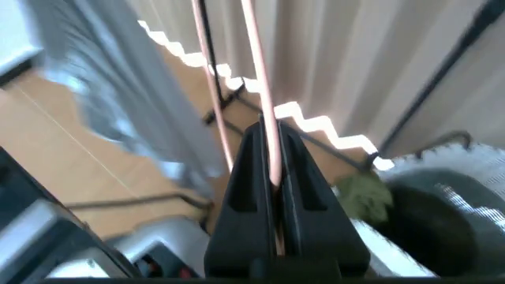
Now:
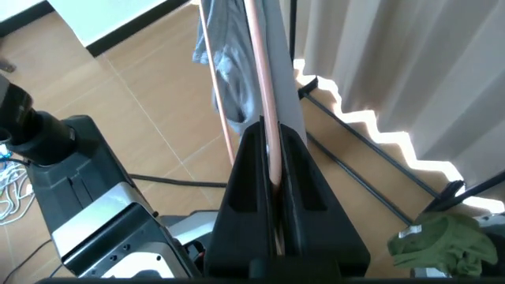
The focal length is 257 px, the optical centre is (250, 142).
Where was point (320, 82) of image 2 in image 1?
[247, 83]
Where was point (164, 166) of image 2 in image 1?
[102, 189]
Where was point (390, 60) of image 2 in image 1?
[298, 54]
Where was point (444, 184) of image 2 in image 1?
[365, 157]
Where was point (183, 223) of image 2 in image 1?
[128, 237]
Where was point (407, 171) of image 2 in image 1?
[332, 150]
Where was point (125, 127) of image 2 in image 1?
[51, 157]
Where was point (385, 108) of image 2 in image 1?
[305, 98]
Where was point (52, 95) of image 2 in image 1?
out of view
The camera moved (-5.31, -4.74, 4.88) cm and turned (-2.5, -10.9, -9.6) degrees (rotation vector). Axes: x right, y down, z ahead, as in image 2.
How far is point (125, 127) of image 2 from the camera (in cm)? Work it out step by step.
Same point in image 1: (51, 157)
Lens distortion: small
Without the rotation = (51, 157) rotated by (2.5, 10.9, 9.6) degrees = (121, 119)
Parallax in y = 119 - 127 = -8 px, too small to triangulate
Depth by eye: about 133.1 cm
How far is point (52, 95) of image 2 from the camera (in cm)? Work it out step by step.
Same point in image 1: out of view, so can't triangulate
Depth by eye: about 152.4 cm
